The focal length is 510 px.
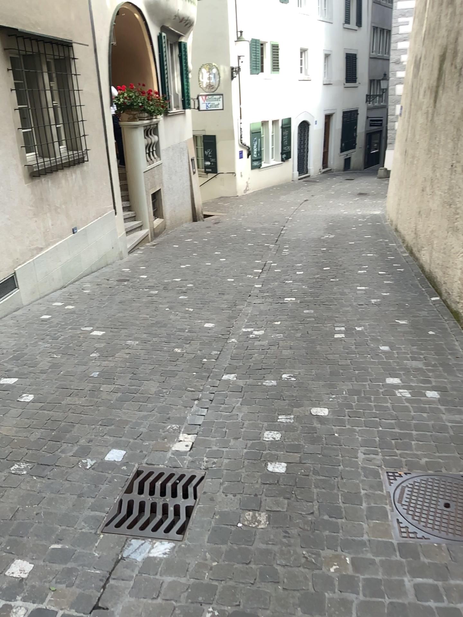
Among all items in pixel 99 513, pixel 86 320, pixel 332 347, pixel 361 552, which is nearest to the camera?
pixel 361 552

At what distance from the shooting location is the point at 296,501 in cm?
235

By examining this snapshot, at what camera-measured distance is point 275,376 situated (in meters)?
3.70

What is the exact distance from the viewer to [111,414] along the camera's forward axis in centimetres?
318

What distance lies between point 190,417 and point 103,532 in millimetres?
1056

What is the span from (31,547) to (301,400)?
1.81 meters

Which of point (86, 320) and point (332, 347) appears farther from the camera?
point (86, 320)

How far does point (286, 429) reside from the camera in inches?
117

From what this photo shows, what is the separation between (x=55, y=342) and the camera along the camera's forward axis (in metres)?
4.39

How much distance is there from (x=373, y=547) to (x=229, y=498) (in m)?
0.68

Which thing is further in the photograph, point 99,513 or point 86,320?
point 86,320

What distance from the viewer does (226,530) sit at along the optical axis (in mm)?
2189

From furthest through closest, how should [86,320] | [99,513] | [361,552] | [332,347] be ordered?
[86,320], [332,347], [99,513], [361,552]

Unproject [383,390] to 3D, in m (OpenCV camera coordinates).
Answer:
(1.02, 0.59, 3.41)

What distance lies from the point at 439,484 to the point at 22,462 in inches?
82.5

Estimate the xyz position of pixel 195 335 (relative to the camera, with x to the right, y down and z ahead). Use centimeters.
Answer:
(-31, 30, 456)

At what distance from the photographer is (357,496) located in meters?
2.37

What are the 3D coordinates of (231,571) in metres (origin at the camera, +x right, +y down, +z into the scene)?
(0.00, 1.03, 1.97)

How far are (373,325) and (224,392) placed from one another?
1.83 metres

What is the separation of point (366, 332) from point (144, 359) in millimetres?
1927

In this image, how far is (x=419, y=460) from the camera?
2625mm

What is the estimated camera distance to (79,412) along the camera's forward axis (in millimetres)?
3199
